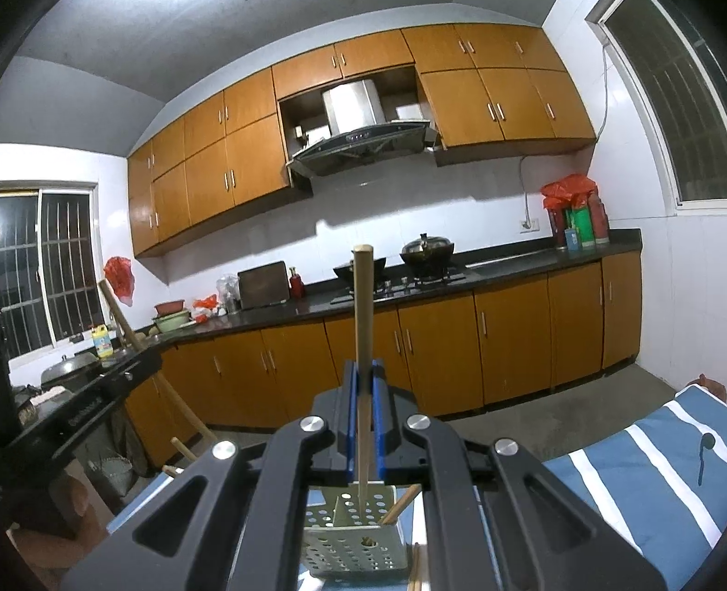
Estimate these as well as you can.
Input: Check whether the distance from the camera to pixel <503, 254> is below 3 m.
Output: yep
Input: Which one is more in the foreground, pixel <151, 225> or pixel <350, 355>?
Output: pixel <350, 355>
Input: Compute the norm of the vector from pixel <151, 225> to pixel <350, 355>. Give it in m. No need to be exact.
Output: 1.8 m
Input: Range to pixel <132, 273>, in m? No need to be exact.
Output: 1.8 m
Input: Based on this photo, what's the distance between pixel <132, 402> and pixel <503, 254>, in m? No need to be exact.
Output: 2.5 m
Input: Could you estimate how far pixel <226, 350> is from the camera, in m? No need to be exact.
Output: 1.5 m
Input: depth from camera for pixel <132, 402>
Give it in m. No need to be exact.
Output: 1.1 m
